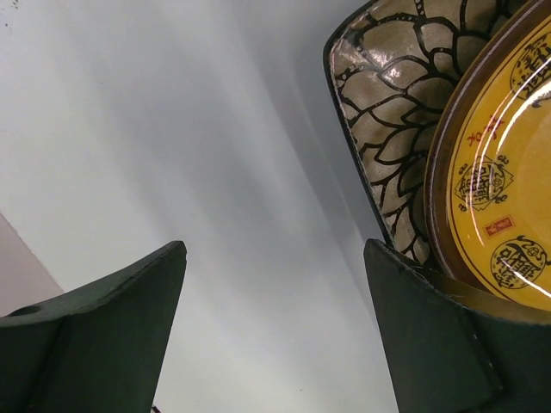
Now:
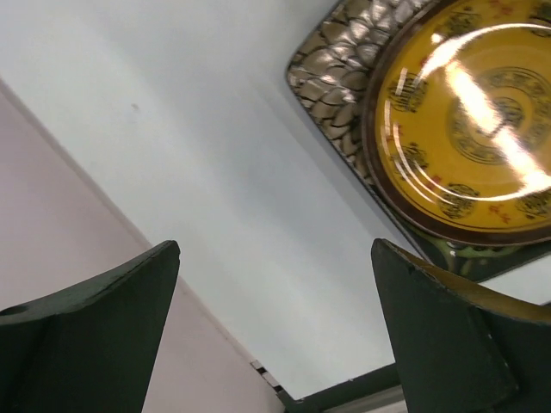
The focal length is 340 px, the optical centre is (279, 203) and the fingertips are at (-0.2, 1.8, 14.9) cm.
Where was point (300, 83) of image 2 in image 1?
[348, 73]
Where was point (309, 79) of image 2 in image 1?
[363, 70]
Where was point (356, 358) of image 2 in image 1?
out of view
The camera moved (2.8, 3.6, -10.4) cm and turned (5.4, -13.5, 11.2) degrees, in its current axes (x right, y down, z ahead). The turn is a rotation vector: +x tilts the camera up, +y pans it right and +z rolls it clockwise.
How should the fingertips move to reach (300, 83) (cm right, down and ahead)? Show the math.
In image 1: (348, 73)
Lens distortion: small
With the camera's turn undone = (348, 73) rotated by (-5.4, 13.5, -11.2) degrees = (407, 82)
Parallax in x = 407 - 300 = 107 px
Pixels from centre = 407 - 279 = 128 px
Depth = (focal length · move right - pixels from centre · move ahead) / parallax = (340 · 2.8 - 128 · (-10.4)) / 107 = (952 - (-1331.2)) / 107 = 2283.2 / 107 = 21.3 cm
Right of the camera = (x - centre x) · depth / focal length = (300 - 279) · 21.3 / 340 = 1.3 cm
Down from the camera = (y - centre y) · depth / focal length = (83 - 203) · 21.3 / 340 = -7.5 cm
Offset = (right, down, depth) - fingertips = (1.3, -7.5, 21.3) - (-0.2, 1.8, 14.9) = (1.5, -9.3, 6.4) cm
Between the fingers? no
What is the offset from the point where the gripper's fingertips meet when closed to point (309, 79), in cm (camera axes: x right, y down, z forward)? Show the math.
In image 1: (363, 70)
Lens distortion: small
With the camera's turn undone = (363, 70) rotated by (-5.4, 13.5, -11.2) degrees = (423, 74)
Parallax in x = 423 - 309 = 114 px
Pixels from centre = 423 - 279 = 144 px
Depth = (focal length · move right - pixels from centre · move ahead) / parallax = (340 · 2.8 - 144 · (-10.4)) / 114 = (952 - (-1497.6)) / 114 = 2449.6 / 114 = 21.5 cm
Right of the camera = (x - centre x) · depth / focal length = (309 - 279) · 21.5 / 340 = 1.9 cm
Down from the camera = (y - centre y) · depth / focal length = (79 - 203) · 21.5 / 340 = -7.8 cm
Offset = (right, down, depth) - fingertips = (1.9, -7.8, 21.5) - (-0.2, 1.8, 14.9) = (2.1, -9.6, 6.6) cm
Between the fingers? no
